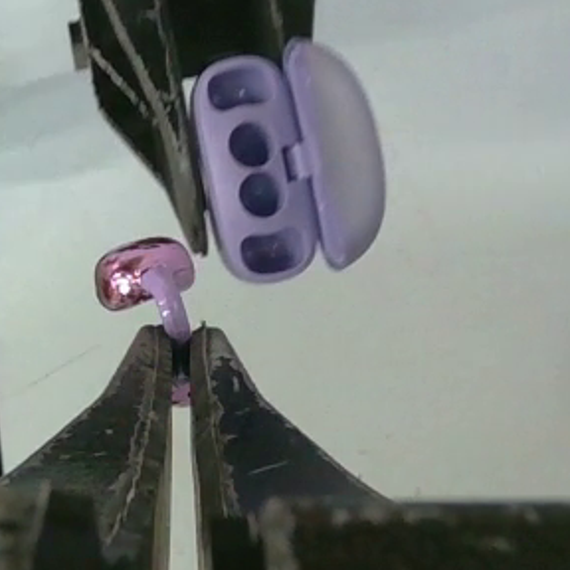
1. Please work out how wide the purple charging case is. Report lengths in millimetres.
47
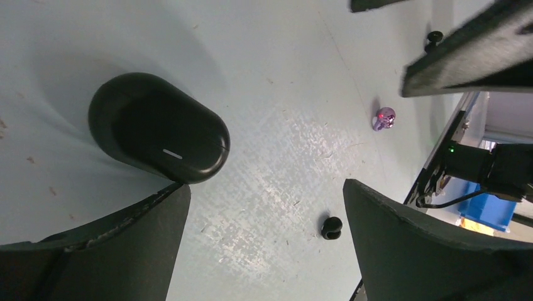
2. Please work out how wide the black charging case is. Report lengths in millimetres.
38
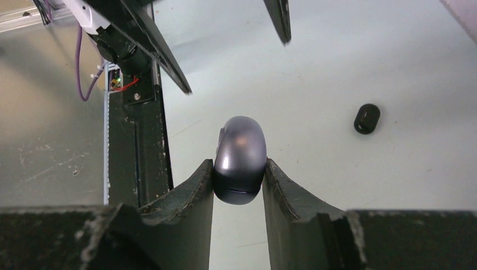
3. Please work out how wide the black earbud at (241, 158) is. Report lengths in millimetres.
26
